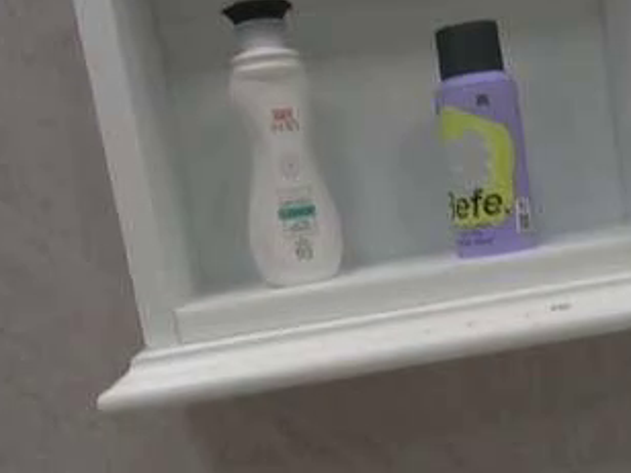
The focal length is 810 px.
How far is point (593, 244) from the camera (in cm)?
42.1
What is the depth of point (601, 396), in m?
0.534
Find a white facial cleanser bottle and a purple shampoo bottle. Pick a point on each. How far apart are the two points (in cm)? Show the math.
White facial cleanser bottle: at (279, 140), depth: about 41.5 cm
Purple shampoo bottle: at (484, 140), depth: about 41.8 cm
Difference across the image: about 10.6 cm
Depth difference = 41.8 - 41.5 = 0.3 cm
Distance = sqrt(difference across the image^2 + depth difference^2) = sqrt(10.6^2 + 0.3^2) = 10.6 cm
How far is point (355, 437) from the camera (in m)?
0.524
